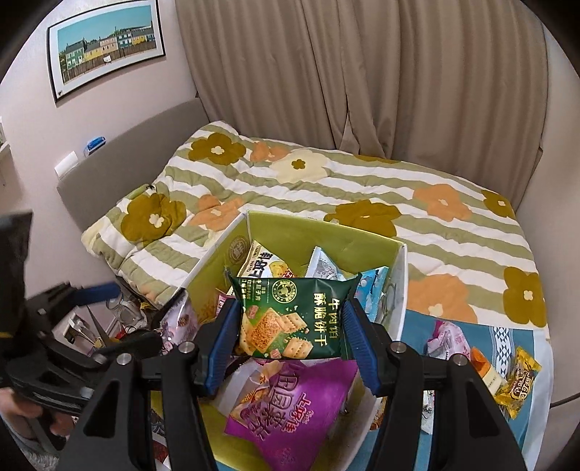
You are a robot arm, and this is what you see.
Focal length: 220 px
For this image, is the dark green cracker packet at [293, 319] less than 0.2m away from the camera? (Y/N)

Y

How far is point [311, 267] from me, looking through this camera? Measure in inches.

Approx. 12.4in

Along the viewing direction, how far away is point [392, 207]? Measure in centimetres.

Approx. 75.7cm

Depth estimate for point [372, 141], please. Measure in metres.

Approx. 1.023m

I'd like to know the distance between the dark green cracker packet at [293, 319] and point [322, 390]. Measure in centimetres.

Approx. 8.5cm

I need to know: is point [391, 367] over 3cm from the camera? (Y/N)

Y

